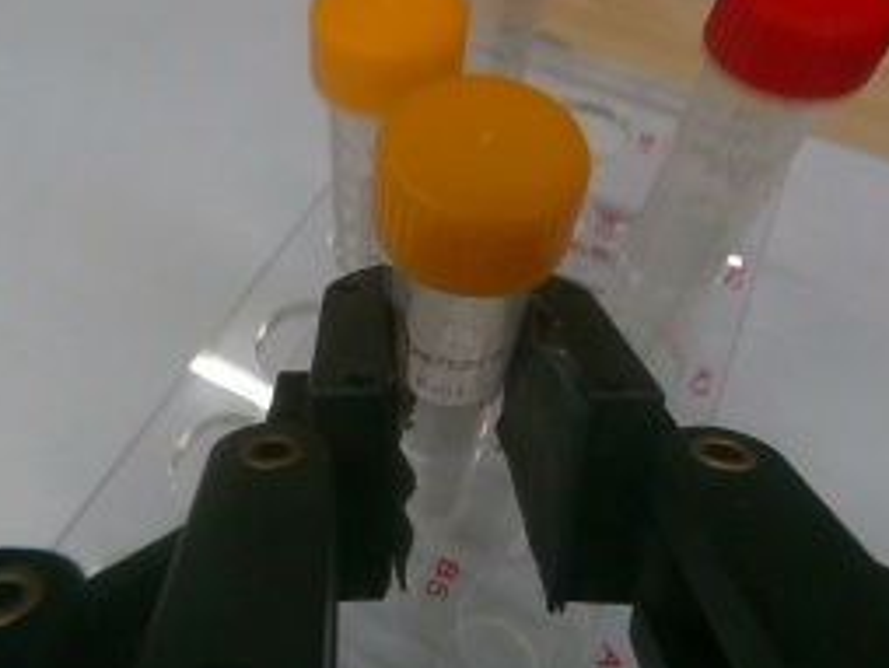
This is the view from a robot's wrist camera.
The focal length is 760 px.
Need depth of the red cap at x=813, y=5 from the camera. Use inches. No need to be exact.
3
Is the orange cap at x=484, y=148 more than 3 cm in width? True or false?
False
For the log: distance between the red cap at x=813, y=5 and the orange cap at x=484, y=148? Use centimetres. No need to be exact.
6
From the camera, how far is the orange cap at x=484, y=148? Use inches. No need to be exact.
2
